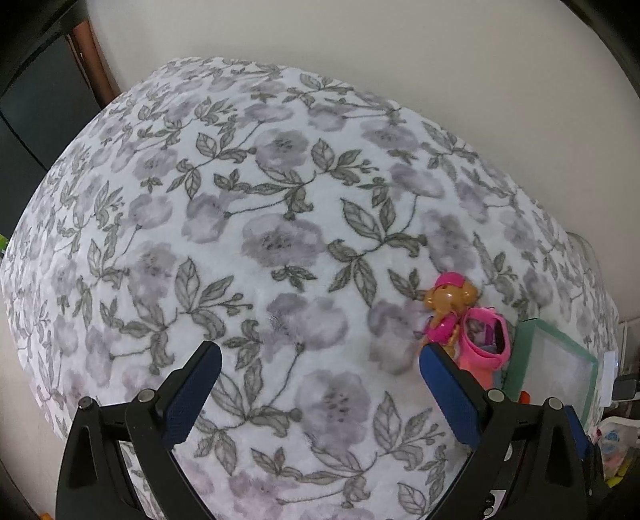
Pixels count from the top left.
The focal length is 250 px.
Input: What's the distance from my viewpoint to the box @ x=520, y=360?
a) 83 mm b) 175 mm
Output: b
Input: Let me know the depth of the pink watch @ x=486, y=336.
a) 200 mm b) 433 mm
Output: a
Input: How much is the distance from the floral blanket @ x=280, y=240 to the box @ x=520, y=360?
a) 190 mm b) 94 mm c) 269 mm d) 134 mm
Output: c
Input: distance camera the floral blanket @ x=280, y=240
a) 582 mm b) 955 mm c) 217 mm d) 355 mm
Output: c
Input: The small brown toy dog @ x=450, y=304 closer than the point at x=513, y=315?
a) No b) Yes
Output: b
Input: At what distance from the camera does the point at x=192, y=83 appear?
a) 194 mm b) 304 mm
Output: b
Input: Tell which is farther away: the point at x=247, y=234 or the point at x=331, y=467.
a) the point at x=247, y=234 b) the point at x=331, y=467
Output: a
